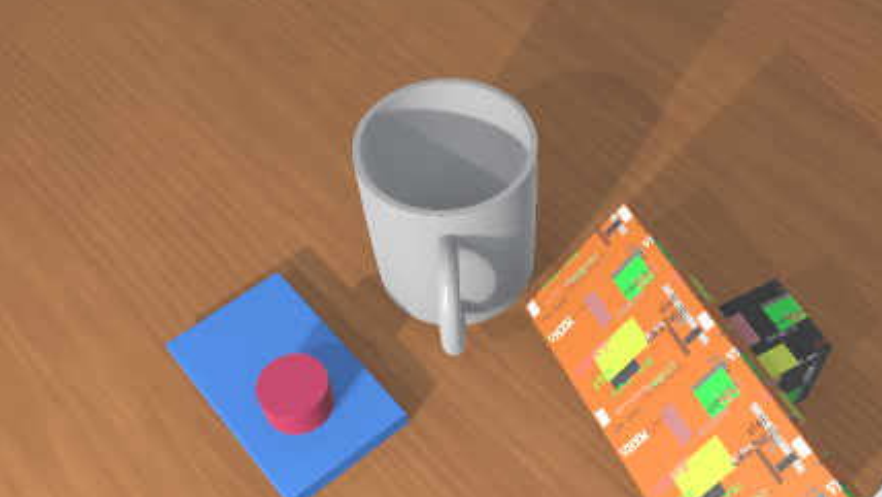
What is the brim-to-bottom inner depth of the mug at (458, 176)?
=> 3.6 inches.
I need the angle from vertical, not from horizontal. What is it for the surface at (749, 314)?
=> 90°.
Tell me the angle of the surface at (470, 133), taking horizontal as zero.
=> 90°.
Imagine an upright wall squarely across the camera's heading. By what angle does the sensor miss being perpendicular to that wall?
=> 37°.
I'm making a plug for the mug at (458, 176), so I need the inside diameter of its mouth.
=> 3.1 inches.
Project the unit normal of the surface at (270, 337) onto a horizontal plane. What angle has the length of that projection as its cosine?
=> 90°.
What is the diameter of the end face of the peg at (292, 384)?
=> 1.3 inches.
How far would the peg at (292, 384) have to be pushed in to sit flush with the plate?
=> 0.7 inches.
